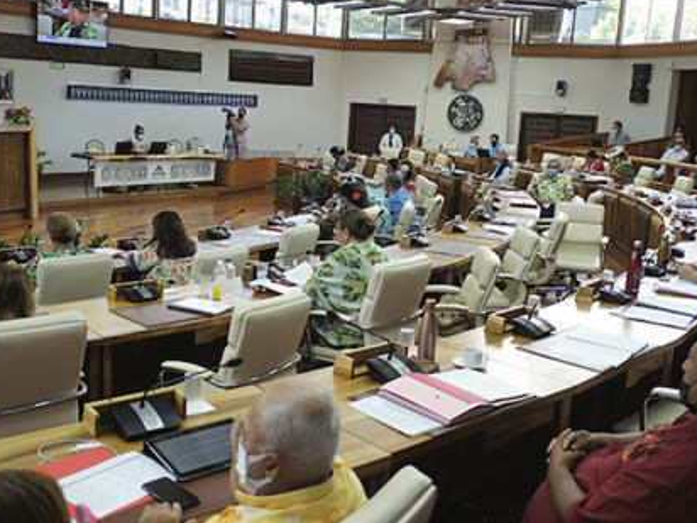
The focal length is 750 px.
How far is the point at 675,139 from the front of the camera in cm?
1474

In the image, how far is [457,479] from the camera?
10.2 feet

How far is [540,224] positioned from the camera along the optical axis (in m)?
7.77

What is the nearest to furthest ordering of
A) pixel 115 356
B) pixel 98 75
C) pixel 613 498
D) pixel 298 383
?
pixel 298 383
pixel 613 498
pixel 115 356
pixel 98 75

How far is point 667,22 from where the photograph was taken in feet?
54.7

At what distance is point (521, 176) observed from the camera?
45.4ft

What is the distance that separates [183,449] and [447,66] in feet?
58.0

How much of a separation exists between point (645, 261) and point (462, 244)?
1.56 m

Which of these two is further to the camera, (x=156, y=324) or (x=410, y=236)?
(x=410, y=236)

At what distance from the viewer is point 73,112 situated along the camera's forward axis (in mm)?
14735

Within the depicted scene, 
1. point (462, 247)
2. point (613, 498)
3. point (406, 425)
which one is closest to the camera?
point (613, 498)

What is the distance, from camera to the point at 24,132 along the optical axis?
33.6 feet

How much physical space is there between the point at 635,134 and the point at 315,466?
17601 millimetres

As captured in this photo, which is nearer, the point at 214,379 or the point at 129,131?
the point at 214,379

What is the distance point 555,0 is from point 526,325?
12.0 m

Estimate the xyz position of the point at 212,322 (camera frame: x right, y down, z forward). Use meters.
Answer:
(-0.72, 0.32, 3.99)

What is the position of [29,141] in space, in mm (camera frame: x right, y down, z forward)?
(-4448, -1675, 10342)

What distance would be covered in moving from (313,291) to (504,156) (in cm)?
886

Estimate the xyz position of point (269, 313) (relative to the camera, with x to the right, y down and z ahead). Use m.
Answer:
(-0.34, 0.23, 3.28)

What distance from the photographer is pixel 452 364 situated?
3.18m

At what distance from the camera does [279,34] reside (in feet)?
58.9

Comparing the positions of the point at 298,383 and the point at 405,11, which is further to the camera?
the point at 405,11

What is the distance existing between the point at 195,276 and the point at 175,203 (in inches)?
339
